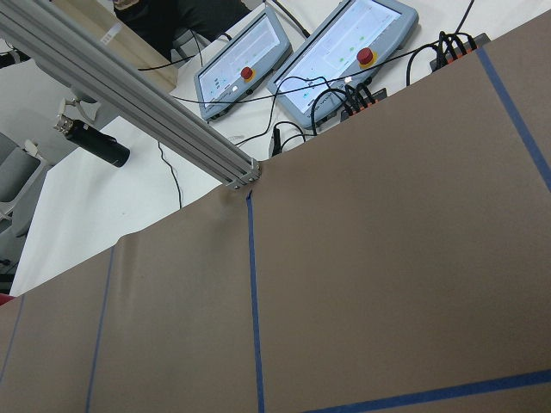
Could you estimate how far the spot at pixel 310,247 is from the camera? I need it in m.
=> Maybe 0.562 meters.
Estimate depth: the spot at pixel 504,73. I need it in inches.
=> Looks like 19.3 inches.
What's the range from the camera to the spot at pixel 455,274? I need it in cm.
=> That's 43.0 centimeters.
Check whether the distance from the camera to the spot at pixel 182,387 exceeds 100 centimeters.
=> No.
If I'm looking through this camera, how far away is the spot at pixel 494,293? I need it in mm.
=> Roughly 400 millimeters.
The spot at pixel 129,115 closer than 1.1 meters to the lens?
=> Yes.
